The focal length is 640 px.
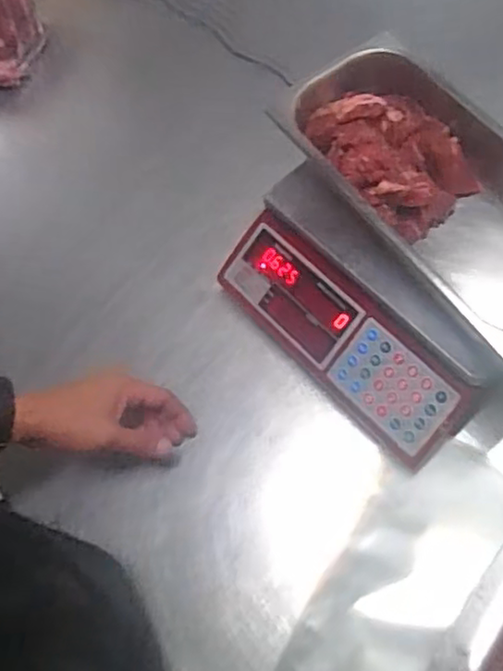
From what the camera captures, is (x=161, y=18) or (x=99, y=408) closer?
(x=99, y=408)

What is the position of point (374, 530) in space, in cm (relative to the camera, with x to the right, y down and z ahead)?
(12.1, 18.3, 63.8)

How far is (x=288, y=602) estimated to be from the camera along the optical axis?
64.4cm

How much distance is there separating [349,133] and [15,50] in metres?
0.513

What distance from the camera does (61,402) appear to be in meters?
0.644

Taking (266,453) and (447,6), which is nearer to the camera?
(266,453)

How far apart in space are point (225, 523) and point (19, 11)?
0.740 m

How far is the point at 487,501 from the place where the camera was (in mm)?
609

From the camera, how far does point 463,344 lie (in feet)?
1.930

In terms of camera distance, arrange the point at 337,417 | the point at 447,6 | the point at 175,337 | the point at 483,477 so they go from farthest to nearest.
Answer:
the point at 447,6, the point at 175,337, the point at 337,417, the point at 483,477

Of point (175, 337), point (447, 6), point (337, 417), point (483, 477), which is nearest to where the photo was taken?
point (483, 477)

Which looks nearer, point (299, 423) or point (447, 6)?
point (299, 423)

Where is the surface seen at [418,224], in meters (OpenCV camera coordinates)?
(0.166, -0.110, 0.614)

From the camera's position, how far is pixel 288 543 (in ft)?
2.166

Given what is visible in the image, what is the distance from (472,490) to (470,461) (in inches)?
1.14

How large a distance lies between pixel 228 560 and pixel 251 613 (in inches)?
2.00

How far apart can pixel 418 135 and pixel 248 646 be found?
1.678 ft

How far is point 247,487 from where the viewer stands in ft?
2.262

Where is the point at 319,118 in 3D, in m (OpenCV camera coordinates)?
(0.071, -0.227, 0.646)

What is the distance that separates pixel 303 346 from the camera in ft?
2.259

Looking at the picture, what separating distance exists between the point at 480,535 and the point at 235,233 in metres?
0.433

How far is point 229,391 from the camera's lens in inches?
28.87

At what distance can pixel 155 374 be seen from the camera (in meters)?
0.753
